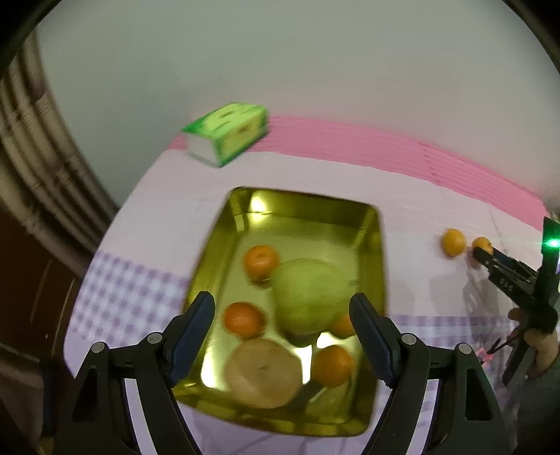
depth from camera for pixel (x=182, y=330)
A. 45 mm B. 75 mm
B. 75 mm
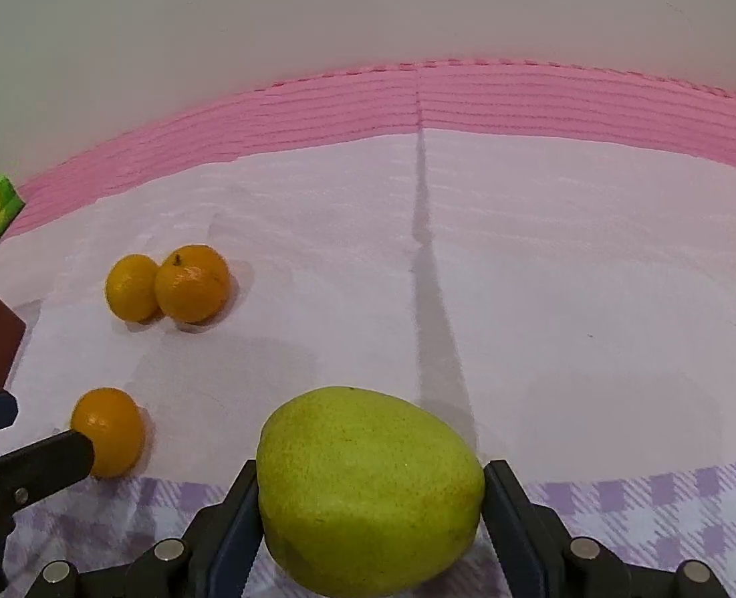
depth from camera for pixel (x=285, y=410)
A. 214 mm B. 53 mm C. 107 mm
C. 107 mm
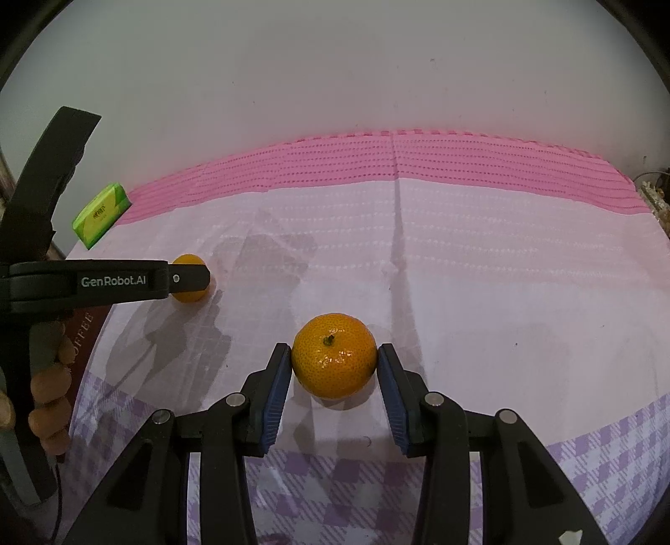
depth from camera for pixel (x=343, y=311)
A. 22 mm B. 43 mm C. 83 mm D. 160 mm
D. 160 mm
